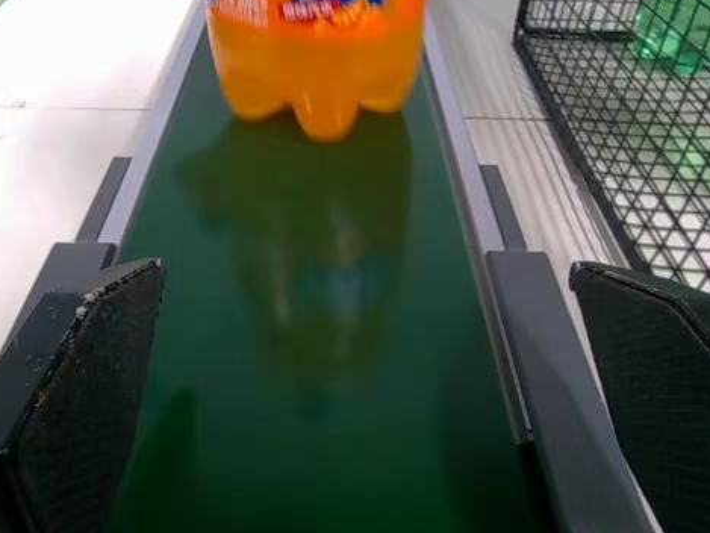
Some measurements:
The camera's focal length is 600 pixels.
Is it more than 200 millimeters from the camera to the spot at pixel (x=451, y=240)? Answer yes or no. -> No
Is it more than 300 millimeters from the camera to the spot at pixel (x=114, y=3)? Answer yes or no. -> Yes
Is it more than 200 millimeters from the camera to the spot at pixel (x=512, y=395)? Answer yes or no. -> No
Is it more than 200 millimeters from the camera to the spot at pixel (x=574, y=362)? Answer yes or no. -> No
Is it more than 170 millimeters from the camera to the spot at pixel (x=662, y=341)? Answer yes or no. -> No
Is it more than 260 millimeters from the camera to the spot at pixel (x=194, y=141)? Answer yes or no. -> No
